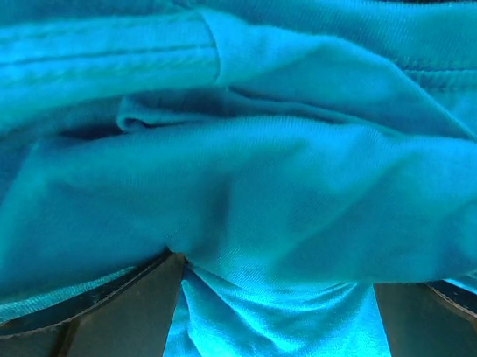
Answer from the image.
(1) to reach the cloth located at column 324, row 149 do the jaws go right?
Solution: Yes
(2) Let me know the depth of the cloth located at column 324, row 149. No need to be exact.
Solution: 9 cm
